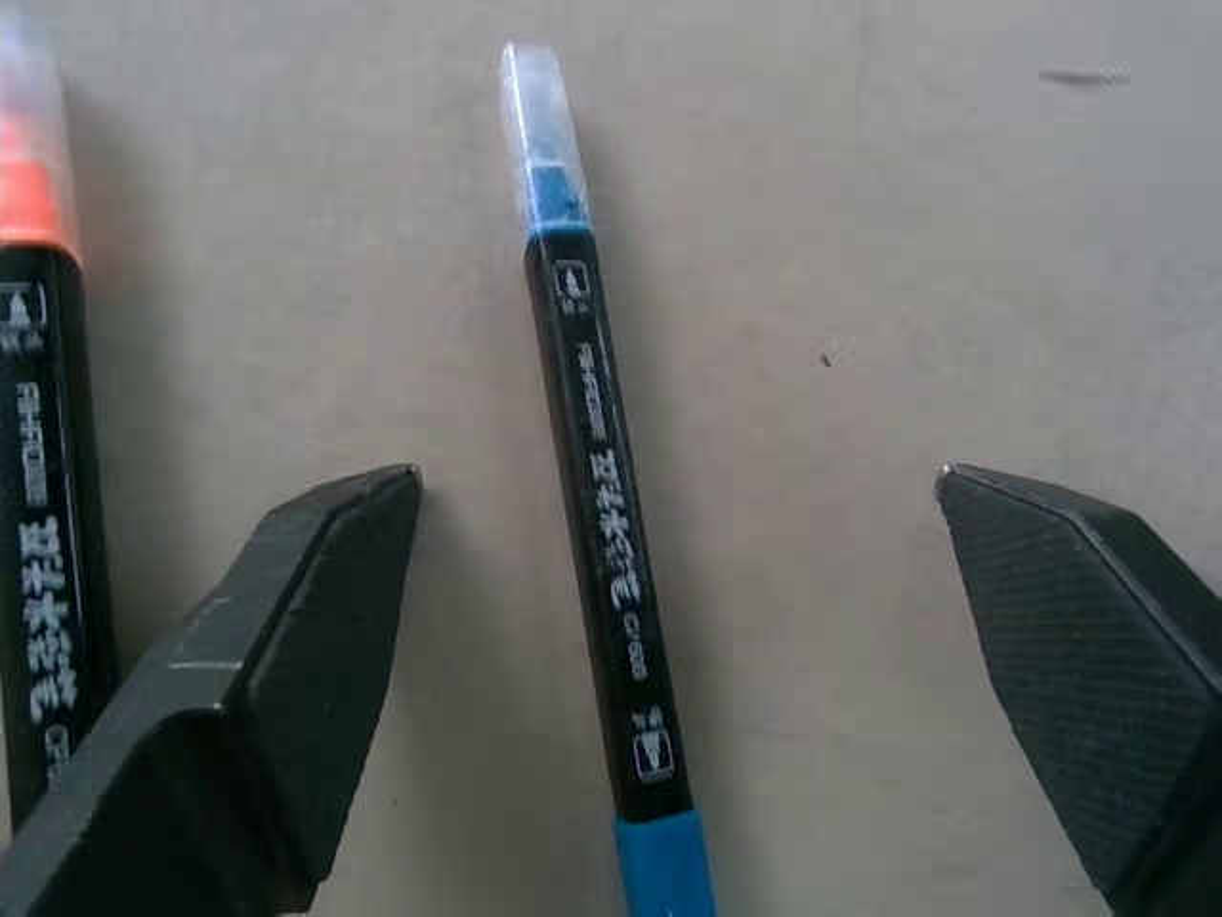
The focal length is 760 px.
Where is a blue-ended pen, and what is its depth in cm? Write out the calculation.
Location: (606, 556)
Endpoints: (561, 488), (635, 476)
Size in the image = √((635 - 561)² + (488 - 476)²) = 75 px
True size ≈ 1.0 cm
Distance = focal length · true size / size in the image = 760 · 1.0 / 75 = 10.1 cm
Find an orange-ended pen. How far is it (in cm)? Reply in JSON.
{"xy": [41, 480], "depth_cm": 8.8}
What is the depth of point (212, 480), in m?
0.098
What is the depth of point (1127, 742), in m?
0.065
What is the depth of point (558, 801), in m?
0.098
